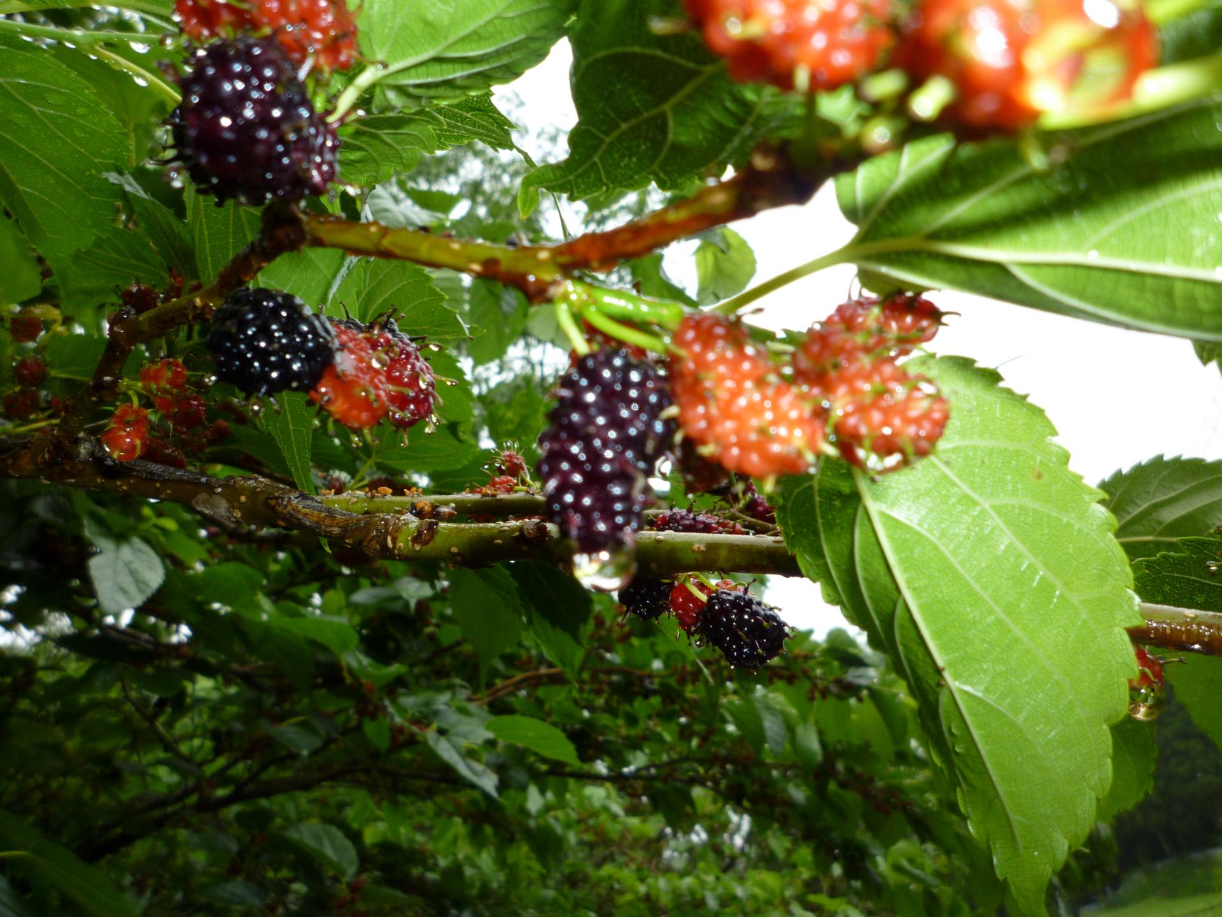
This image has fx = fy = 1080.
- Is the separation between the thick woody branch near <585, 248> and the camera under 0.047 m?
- No
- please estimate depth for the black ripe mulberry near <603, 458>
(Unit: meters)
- 0.107 m
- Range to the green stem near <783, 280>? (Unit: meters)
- 0.124 m
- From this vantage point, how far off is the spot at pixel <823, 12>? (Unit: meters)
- 0.080 m
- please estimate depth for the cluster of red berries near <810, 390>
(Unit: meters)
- 0.114 m
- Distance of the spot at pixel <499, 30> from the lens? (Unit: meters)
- 0.150 m
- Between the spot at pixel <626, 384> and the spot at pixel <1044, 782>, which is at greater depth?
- The spot at pixel <1044, 782>
